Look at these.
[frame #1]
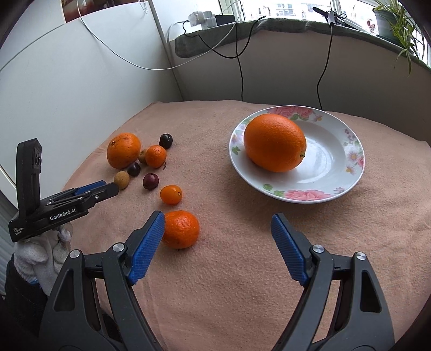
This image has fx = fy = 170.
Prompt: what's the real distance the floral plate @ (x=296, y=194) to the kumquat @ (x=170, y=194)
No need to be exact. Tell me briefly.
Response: Straight line: 14 centimeters.

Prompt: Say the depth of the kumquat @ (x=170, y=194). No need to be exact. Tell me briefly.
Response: The depth is 19 centimeters.

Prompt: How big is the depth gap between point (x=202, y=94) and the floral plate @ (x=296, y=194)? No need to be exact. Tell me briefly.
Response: Point (x=202, y=94) sits 41 centimeters further back.

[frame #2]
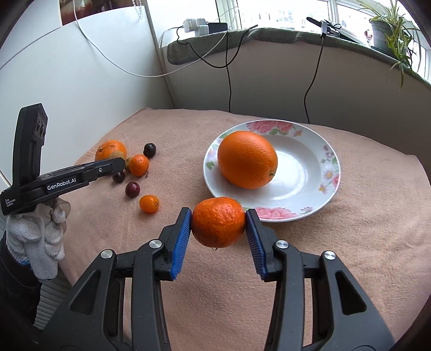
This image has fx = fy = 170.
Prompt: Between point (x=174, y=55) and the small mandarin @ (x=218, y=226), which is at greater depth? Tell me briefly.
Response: The farther one is point (x=174, y=55).

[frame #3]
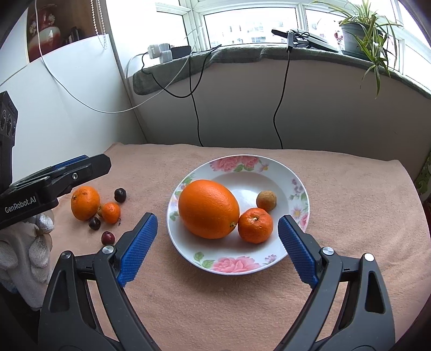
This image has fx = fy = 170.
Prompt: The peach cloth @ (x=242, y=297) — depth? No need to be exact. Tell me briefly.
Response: It's about 14 centimeters away.

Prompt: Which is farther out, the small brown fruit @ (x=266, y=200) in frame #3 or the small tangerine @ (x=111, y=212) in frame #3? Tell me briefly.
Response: That's the small tangerine.

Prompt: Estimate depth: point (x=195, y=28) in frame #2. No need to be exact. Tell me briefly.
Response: Approximately 38 centimeters.

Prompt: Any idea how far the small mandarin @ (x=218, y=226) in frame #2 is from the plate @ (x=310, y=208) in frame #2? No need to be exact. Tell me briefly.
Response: Best guess: 10 centimeters.

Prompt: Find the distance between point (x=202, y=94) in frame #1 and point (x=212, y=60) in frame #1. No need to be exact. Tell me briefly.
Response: The distance is about 15 centimeters.

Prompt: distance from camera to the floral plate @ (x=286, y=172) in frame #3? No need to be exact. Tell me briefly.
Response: It's roughly 22 centimeters from the lens.

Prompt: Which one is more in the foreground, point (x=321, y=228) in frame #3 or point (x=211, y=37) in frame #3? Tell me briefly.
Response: Going with point (x=321, y=228) in frame #3.

